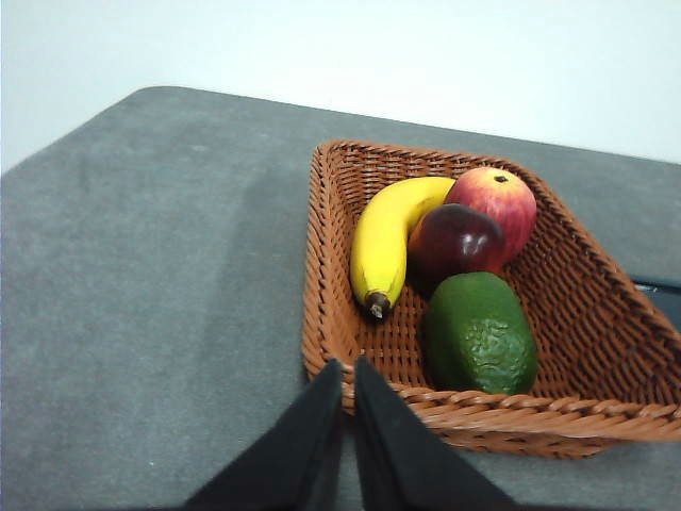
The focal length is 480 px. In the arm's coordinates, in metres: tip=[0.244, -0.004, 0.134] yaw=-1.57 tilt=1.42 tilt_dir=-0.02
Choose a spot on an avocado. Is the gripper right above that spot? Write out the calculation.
Avocado: at (481, 335)
Going straight down, the gripper lands: below the image
Gap right in the image ≈ 0.074 m
Gap up in the image ≈ 0.098 m
Image right, in the arm's axes = (cos(yaw), sin(yaw)) = (cos(-1.57), sin(-1.57)) = (0.001, -1.000)
Image up, in the arm's axes = (-sin(yaw), cos(yaw)) = (1.000, 0.001)
Move = gap right * image right + gap up * image up = 0.074 * (0.001, -1.000) + 0.098 * (1.000, 0.001) = (0.098, -0.074) m
Goal = tip + move = (0.244, -0.004) + (0.098, -0.074) = (0.342, -0.078) m
Distance to move = sqrt(0.098^2 + (-0.074)^2) = 0.123 m
Lined up (within 0.02 m)? 0.123 >= 0.02, so no
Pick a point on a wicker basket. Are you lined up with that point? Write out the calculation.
Wicker basket: at (596, 318)
Going straight down, the gripper lands: below the image
Gap right in the image ≈ 0.160 m
Gap up in the image ≈ 0.145 m
Image right, in the arm's axes = (cos(yaw), sin(yaw)) = (cos(-1.57), sin(-1.57)) = (0.001, -1.000)
Image up, in the arm's axes = (-sin(yaw), cos(yaw)) = (1.000, 0.001)
Move = gap right * image right + gap up * image up = 0.160 * (0.001, -1.000) + 0.145 * (1.000, 0.001) = (0.145, -0.160) m
Goal = tip + move = (0.244, -0.004) + (0.145, -0.160) = (0.389, -0.164) m
Distance to move = sqrt(0.145^2 + (-0.160)^2) = 0.216 m
Lined up (within 0.02 m)? 0.216 >= 0.02, so no
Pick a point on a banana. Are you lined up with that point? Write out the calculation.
Banana: at (385, 244)
Going straight down, the gripper lands: below the image
Gap right in the image ≈ 0.031 m
Gap up in the image ≈ 0.183 m
Image right, in the arm's axes = (cos(yaw), sin(yaw)) = (cos(-1.57), sin(-1.57)) = (0.001, -1.000)
Image up, in the arm's axes = (-sin(yaw), cos(yaw)) = (1.000, 0.001)
Move = gap right * image right + gap up * image up = 0.031 * (0.001, -1.000) + 0.183 * (1.000, 0.001) = (0.183, -0.031) m
Goal = tip + move = (0.244, -0.004) + (0.183, -0.031) = (0.427, -0.035) m
Distance to move = sqrt(0.183^2 + (-0.031)^2) = 0.186 m
Lined up (within 0.02 m)? 0.186 >= 0.02, so no
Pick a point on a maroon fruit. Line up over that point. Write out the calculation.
Maroon fruit: at (454, 242)
Going straight down, the gripper lands: below the image
Gap right in the image ≈ 0.074 m
Gap up in the image ≈ 0.180 m
Image right, in the arm's axes = (cos(yaw), sin(yaw)) = (cos(-1.57), sin(-1.57)) = (0.001, -1.000)
Image up, in the arm's axes = (-sin(yaw), cos(yaw)) = (1.000, 0.001)
Move = gap right * image right + gap up * image up = 0.074 * (0.001, -1.000) + 0.180 * (1.000, 0.001) = (0.180, -0.074) m
Goal = tip + move = (0.244, -0.004) + (0.180, -0.074) = (0.424, -0.078) m
Distance to move = sqrt(0.180^2 + (-0.074)^2) = 0.195 m
Lined up before moving (within 0.02 m)? 0.195 >= 0.02, so no
